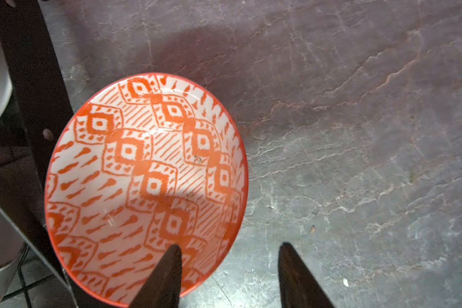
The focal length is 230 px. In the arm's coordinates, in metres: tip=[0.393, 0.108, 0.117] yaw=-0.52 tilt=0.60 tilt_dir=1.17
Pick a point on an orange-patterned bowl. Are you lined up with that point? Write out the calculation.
Orange-patterned bowl: at (147, 176)
Where the gripper would land if it went straight down: (227, 242)
Offset right in the picture ≈ -0.064 m
Offset up in the picture ≈ 0.025 m
Picture right, in the arm's axes = (cos(yaw), sin(yaw)) = (cos(-0.52), sin(-0.52)) = (0.868, -0.497)
Picture up, in the arm's axes = (-sin(yaw), cos(yaw)) = (0.497, 0.868)
Move = offset right × picture right + offset up × picture up = -0.064 × (0.868, -0.497) + 0.025 × (0.497, 0.868) = (-0.043, 0.054) m
Target = tip + move = (0.393, 0.108) + (-0.043, 0.054) = (0.350, 0.162) m
Distance to move = √((-0.043)² + 0.054²) = 0.069 m
Lined up (within 0.02 m)? 0.069 ≥ 0.02, so no
